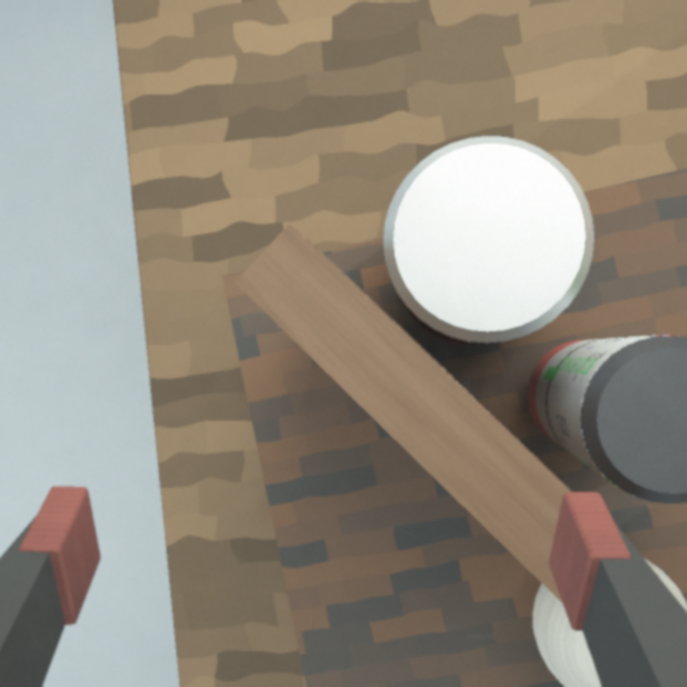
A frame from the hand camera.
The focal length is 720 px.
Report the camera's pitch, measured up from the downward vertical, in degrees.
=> 7°
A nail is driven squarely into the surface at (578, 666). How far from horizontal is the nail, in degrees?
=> 52°
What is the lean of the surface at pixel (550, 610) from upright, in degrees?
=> 23°
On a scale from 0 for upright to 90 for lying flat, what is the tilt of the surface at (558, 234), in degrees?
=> 90°
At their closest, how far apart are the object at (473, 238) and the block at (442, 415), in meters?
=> 0.007 m
